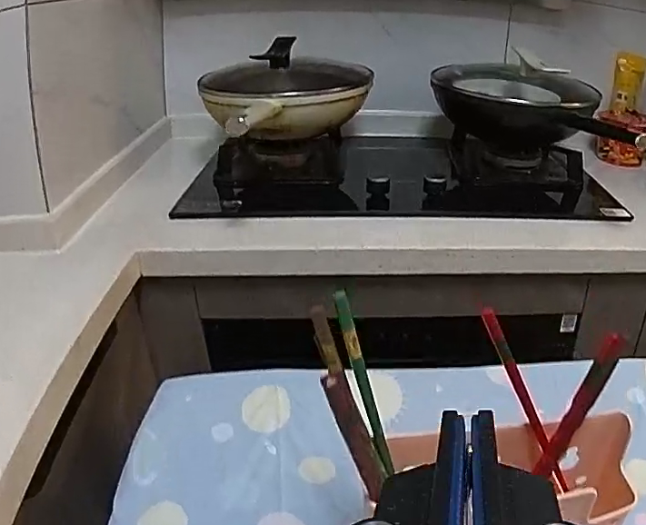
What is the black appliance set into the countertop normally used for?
It is a stove used for heating pans and cooking food.

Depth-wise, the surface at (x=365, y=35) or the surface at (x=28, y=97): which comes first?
The surface at (x=28, y=97).

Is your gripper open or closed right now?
My gripper looks closed, or very nearly so, with its two fingers side by side.

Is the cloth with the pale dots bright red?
No, it's light blue.

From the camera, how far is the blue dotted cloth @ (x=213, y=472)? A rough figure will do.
49 centimeters.

